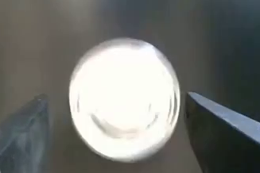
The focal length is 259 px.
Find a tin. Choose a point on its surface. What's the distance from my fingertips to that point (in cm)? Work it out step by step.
Where the fingertips would meet: at (126, 108), depth ~ 10.9 cm
Tin: at (123, 98), depth ~ 18.9 cm
Forward = object depth - fingertip depth = 18.9 - 10.9 = 8.0 cm
Right of the fingertips ~ 0.6 cm
Down from the fingertips ~ 0.6 cm
Total distance = sqrt(forward**2 + right**2 + down**2) = sqrt(8.0**2 + 0.6**2 + 0.6**2) = 8.0 cm
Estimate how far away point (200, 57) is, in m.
0.24
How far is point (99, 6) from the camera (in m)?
0.25
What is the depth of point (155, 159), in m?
0.21
